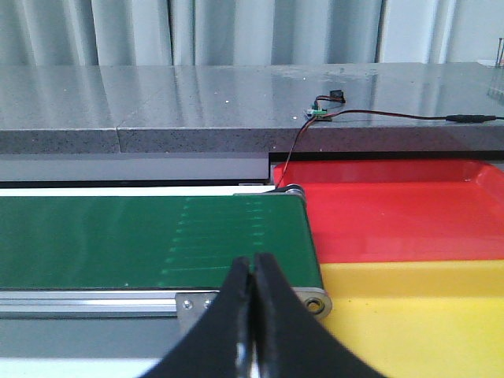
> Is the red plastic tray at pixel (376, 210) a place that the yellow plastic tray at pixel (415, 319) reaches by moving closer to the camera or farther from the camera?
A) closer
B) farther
B
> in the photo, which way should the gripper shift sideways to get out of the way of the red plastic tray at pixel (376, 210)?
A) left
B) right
A
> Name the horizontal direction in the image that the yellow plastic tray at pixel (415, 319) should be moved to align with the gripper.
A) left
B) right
A
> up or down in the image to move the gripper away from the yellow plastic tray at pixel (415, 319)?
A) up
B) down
A
